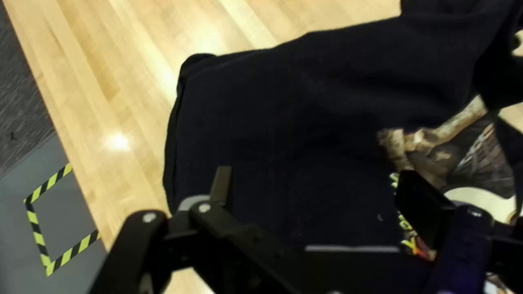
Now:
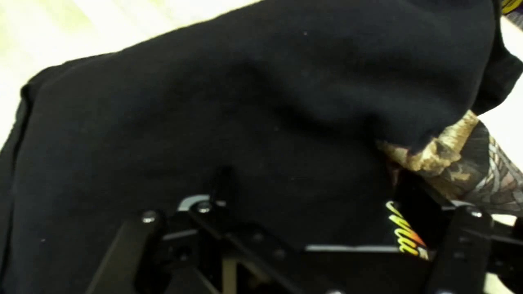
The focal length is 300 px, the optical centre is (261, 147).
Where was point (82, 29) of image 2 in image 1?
[224, 16]
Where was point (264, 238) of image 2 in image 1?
on the gripper
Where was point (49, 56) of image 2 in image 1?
[202, 37]
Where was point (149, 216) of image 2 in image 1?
on the gripper
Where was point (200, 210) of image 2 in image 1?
on the gripper
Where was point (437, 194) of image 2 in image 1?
on the gripper
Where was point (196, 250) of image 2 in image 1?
on the gripper
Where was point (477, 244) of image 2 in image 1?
on the gripper
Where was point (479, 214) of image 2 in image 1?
on the gripper
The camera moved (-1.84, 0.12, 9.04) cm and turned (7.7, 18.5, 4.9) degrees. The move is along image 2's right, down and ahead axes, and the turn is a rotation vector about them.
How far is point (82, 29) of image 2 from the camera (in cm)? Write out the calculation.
In image 1: (224, 16)
Lens distortion: small
With the camera's turn undone = (224, 16) rotated by (-7.7, -18.5, -4.9) degrees = (112, 59)
Parallax in x = 112 − 82 = 30 px
Pixels from centre = 112 − 261 = -149 px
Depth = (focal length × move right − pixels from centre × move ahead) / parallax = (300 × (-1.84) − (-149) × 9.04) / 30 = (-552 − (-1346.96)) / 30 = 794.96 / 30 = 26.5 cm
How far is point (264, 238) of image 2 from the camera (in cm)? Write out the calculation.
In image 1: it moves with the camera, so can't triangulate
Depth ≈ 9.0 cm
